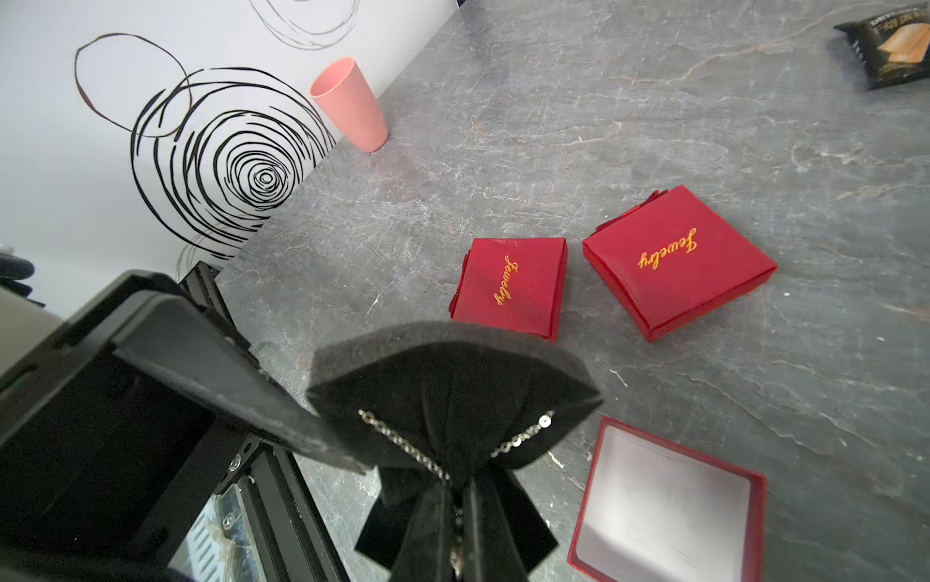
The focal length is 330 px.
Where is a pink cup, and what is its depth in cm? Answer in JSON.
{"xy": [352, 100], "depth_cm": 44.9}
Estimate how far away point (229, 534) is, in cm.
31.2
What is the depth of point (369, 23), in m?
0.602
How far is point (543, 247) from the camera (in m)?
0.277
